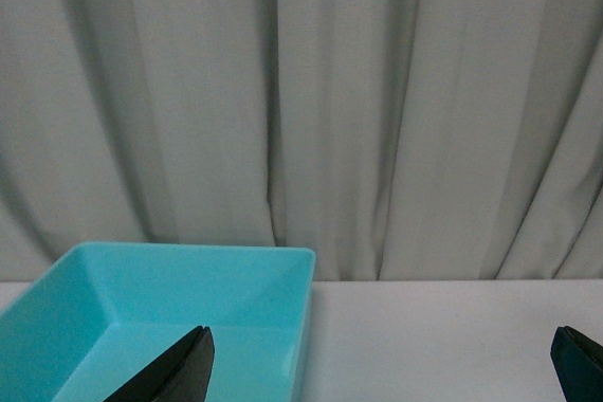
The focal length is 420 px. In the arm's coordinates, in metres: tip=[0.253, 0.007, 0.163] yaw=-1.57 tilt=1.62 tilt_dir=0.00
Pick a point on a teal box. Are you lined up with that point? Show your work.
Teal box: pixel (113, 303)
Spot straight below the gripper: below the image
Offset right in the image ≈ -0.248 m
Offset up in the image ≈ 0.299 m
Image right, in the arm's axes = (cos(yaw), sin(yaw)) = (cos(-1.57), sin(-1.57)) = (0.001, -1.000)
Image up, in the arm's axes = (-sin(yaw), cos(yaw)) = (1.000, 0.001)
Move = offset right * image right + offset up * image up = -0.248 * (0.001, -1.000) + 0.299 * (1.000, 0.001) = (0.299, 0.248) m
Target = tip + move = (0.253, 0.007) + (0.299, 0.248) = (0.552, 0.255) m
Distance to move = sqrt(0.299^2 + 0.248^2) = 0.388 m
Lined up (within 0.02 m)? 0.388 >= 0.02, so no
